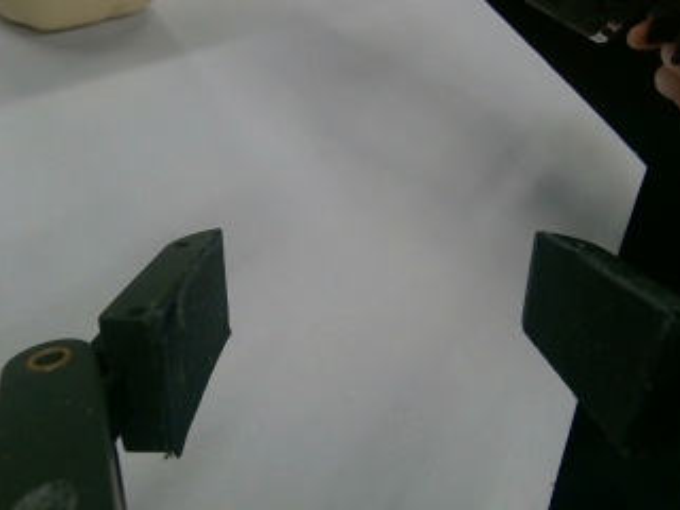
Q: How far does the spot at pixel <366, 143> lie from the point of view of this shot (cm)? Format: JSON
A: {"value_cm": 28.5}
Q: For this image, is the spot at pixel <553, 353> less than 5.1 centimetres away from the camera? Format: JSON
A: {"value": false}
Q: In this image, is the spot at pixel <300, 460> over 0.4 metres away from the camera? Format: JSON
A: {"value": false}
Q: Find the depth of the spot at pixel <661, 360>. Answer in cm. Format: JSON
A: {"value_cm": 7.0}
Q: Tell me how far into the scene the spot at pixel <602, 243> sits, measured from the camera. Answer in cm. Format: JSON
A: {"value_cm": 36.9}
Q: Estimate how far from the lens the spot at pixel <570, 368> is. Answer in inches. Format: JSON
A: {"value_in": 3.5}
